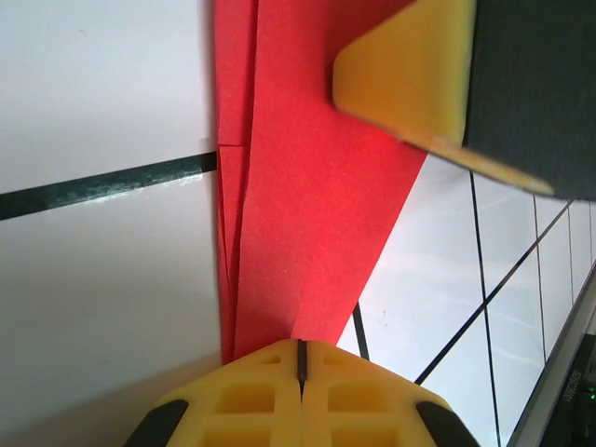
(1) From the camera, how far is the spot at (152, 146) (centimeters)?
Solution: Around 7.2 centimeters.
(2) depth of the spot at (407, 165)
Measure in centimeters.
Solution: Around 13.3 centimeters.
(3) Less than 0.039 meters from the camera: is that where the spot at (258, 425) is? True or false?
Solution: False.
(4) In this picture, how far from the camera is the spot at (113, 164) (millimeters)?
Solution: Around 67 millimeters.
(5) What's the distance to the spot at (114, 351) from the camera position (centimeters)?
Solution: Around 6.8 centimeters.
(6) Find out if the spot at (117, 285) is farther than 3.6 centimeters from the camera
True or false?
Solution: True.
